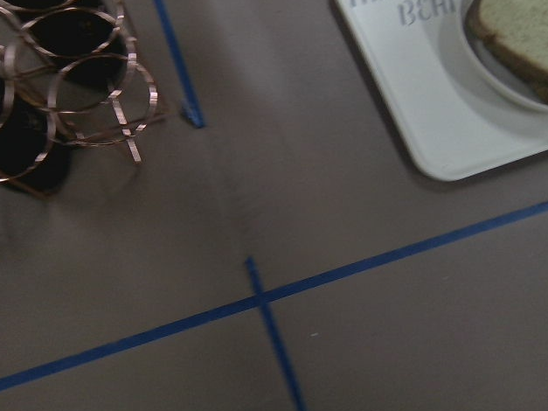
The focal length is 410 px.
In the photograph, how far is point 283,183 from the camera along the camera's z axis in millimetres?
395

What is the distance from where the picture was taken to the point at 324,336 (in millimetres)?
362

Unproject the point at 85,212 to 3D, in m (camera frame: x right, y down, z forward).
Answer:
(-0.175, 0.007, 0.377)

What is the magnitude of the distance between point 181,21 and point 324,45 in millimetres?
155

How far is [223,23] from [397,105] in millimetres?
204

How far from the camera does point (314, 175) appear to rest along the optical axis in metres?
0.399

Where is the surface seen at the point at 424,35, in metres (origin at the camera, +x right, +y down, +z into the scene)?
(0.164, -0.186, 0.445)

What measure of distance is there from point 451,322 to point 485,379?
0.056 m

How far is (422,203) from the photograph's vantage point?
39.7 centimetres

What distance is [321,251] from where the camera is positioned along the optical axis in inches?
14.99

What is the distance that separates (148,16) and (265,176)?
217 millimetres

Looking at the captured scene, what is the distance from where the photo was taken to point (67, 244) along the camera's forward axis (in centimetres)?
37.0

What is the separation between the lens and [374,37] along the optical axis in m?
0.441

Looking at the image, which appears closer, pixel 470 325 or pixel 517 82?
pixel 470 325

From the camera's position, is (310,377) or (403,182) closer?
(310,377)

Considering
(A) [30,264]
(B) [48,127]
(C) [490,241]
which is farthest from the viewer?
(C) [490,241]

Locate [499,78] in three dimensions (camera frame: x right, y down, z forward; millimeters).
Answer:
(232, -131, 419)

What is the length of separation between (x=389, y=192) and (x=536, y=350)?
0.638 feet

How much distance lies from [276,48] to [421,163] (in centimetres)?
19.2

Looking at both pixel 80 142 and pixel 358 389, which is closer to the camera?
pixel 358 389

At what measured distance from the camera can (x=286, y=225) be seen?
0.385 meters

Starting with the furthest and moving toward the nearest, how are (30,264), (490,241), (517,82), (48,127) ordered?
1. (517,82)
2. (490,241)
3. (30,264)
4. (48,127)

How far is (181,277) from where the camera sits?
368mm
